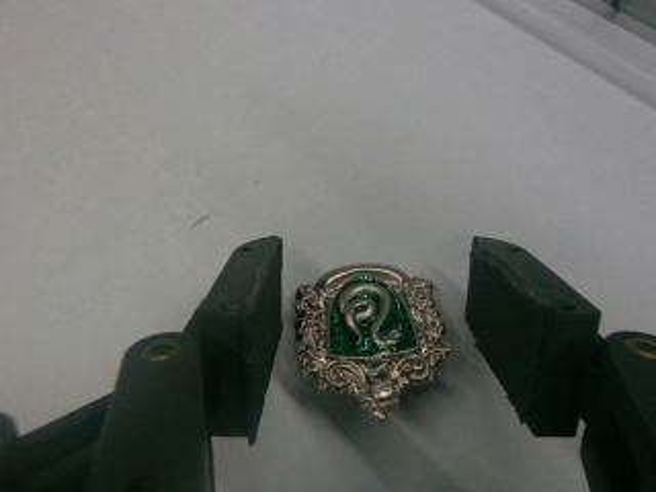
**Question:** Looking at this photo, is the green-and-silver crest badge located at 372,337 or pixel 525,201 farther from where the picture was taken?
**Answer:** pixel 525,201

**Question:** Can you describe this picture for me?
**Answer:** A small ornate silver crest with a snake on a green background lies on a pale surface between two dark gripper fingers.

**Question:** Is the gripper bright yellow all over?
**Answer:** No, it's dark, almost black.

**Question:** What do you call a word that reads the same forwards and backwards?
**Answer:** It's called a palindrome.

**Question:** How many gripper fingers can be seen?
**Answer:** Two.

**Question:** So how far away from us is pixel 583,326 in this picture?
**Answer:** 65mm

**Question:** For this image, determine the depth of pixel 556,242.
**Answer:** 117mm

